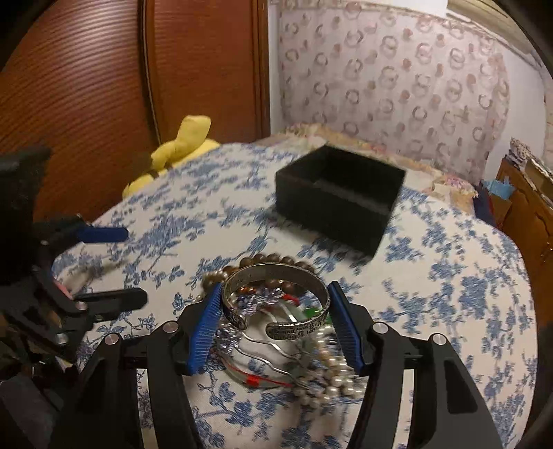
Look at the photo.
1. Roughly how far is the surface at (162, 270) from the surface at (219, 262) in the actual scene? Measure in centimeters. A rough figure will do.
6
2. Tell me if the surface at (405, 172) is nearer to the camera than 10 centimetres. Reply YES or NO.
NO
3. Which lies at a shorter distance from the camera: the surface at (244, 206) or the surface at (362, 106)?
surface at (244, 206)
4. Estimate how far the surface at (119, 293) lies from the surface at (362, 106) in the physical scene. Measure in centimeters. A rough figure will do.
212
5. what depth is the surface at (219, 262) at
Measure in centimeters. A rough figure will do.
21
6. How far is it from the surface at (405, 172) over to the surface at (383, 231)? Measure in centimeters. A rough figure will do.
12
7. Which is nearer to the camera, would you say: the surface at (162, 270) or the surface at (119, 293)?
surface at (119, 293)
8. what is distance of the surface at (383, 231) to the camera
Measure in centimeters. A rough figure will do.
18
